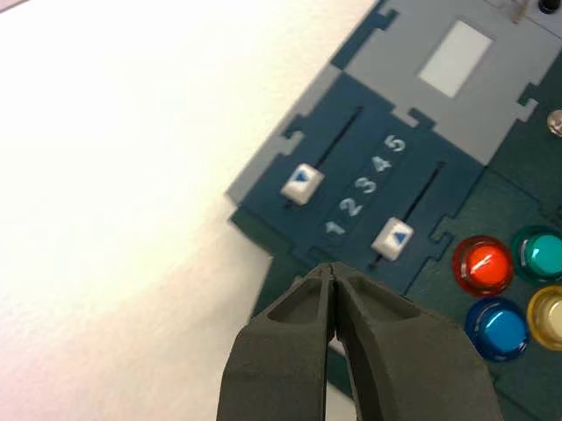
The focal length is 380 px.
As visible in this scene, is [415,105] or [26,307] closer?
[415,105]

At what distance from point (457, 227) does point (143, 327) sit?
225mm

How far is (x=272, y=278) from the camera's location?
19.9cm

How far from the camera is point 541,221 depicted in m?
0.20

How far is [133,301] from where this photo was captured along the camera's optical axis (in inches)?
11.28

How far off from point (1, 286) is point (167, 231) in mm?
127

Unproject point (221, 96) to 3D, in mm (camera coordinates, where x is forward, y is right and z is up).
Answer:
(315, -48, 93)

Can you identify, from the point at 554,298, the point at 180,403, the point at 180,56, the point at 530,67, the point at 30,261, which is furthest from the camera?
the point at 180,56

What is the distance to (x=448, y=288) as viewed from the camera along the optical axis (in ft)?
0.64

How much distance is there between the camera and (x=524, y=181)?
0.20 meters

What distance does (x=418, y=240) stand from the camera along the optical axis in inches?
7.86

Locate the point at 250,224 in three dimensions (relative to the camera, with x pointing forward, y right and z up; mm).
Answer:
(205, -16, -7)

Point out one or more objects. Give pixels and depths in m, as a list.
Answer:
- top slider [301, 183]: 0.193 m

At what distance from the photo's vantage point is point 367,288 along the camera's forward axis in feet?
0.32

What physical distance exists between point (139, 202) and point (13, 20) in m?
0.20

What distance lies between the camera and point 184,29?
328 mm

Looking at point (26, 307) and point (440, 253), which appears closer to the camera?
point (440, 253)

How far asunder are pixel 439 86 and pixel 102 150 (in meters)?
0.25
